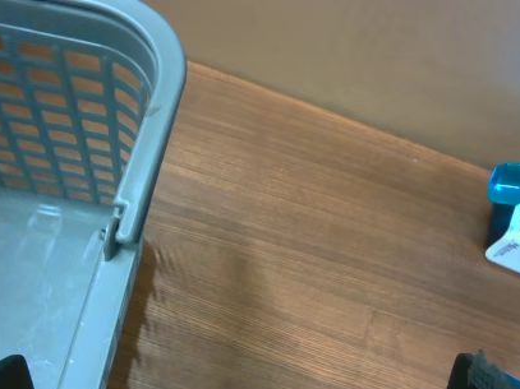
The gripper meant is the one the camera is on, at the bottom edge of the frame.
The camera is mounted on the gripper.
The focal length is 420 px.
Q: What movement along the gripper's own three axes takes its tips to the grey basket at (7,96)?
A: 0.191m left, 0.024m up, 0.278m forward
